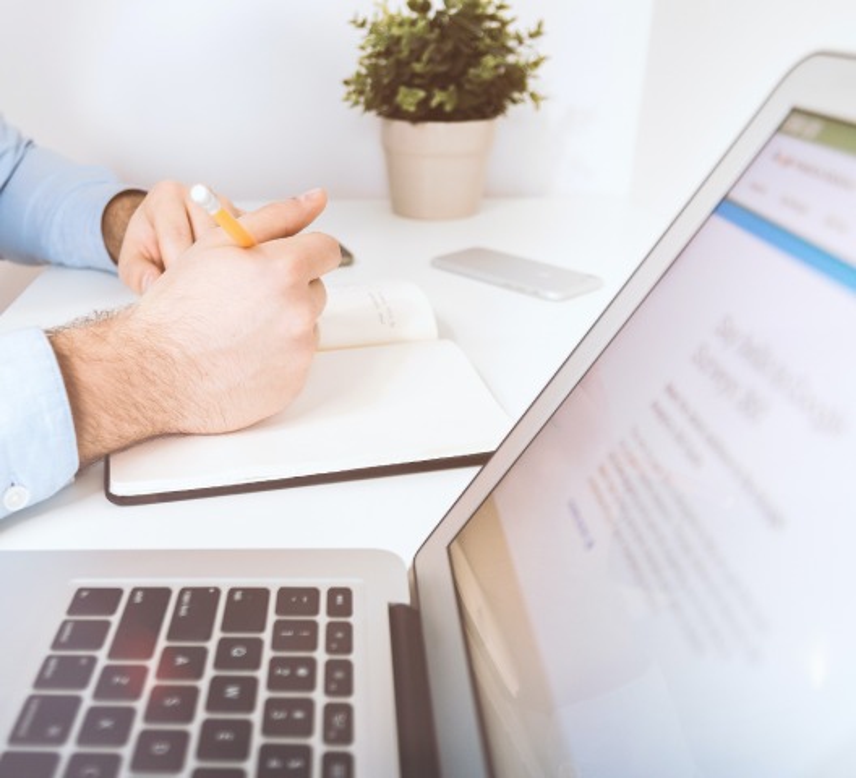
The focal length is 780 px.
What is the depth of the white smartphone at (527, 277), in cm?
81.4
